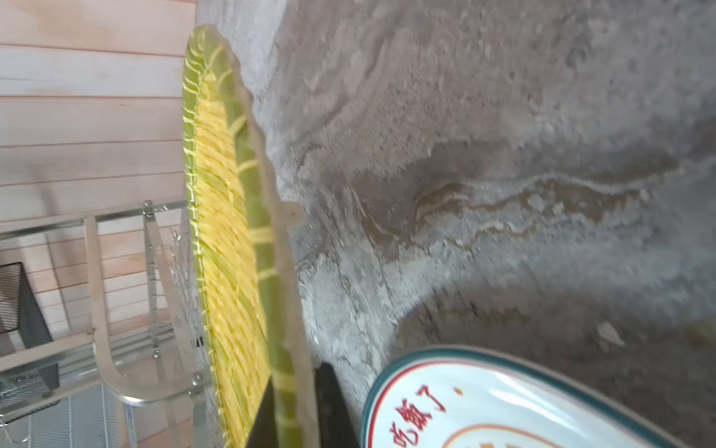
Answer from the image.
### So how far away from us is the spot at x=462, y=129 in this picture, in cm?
15.4 centimeters

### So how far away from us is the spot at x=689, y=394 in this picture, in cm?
11.9 centimeters

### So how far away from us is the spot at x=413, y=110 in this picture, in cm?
17.1 centimeters

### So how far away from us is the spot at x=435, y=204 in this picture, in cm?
17.2 centimeters

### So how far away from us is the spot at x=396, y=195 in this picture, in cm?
19.0 centimeters

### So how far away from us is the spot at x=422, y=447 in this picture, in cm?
19.8 centimeters

